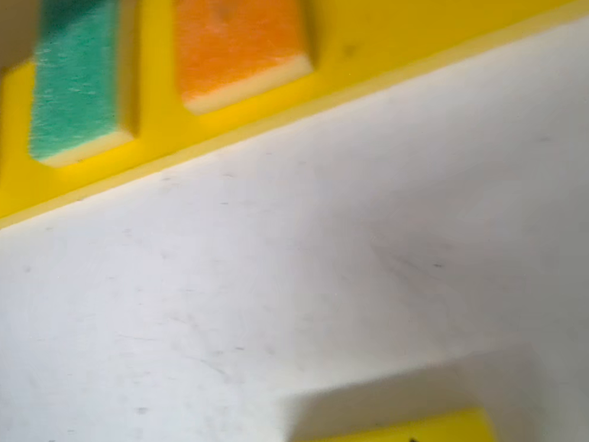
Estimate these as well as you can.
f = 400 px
What's the depth of the spot at pixel (304, 234) in this frame? Report lengths in mm. Roughly is fine. -> About 194 mm
Estimate the camera's range to the spot at pixel (306, 265). Report lengths in mm. Roughly is fine. -> About 189 mm
Say which is nearer to the lens: the spot at pixel (466, 71) or the spot at pixel (74, 68). -> The spot at pixel (466, 71)
What's the distance to the spot at pixel (106, 358) from the camera position? Report lengths in mm. Roughly is fine. -> About 222 mm
How far into the scene is the spot at pixel (340, 241), counting from the camera? Report lengths in mm. Roughly is fine. -> About 186 mm
Report the depth value at the spot at pixel (255, 67). Report lengths in mm. Roughly is fine. -> About 189 mm
